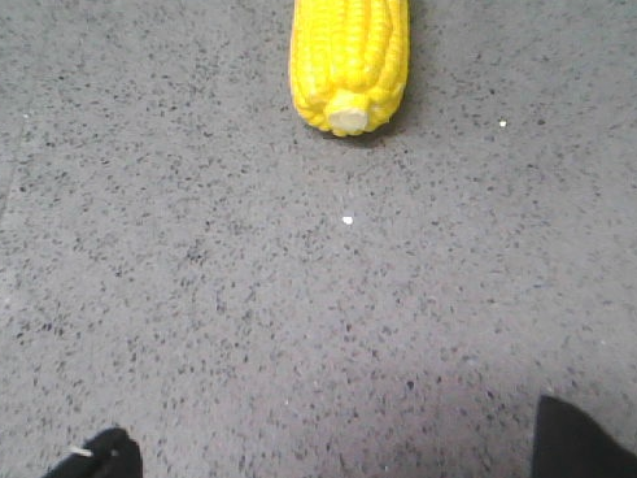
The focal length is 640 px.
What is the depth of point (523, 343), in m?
0.256
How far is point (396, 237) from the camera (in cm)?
27.3
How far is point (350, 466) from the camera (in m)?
0.239
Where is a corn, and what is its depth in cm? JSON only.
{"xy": [349, 43], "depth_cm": 25.5}
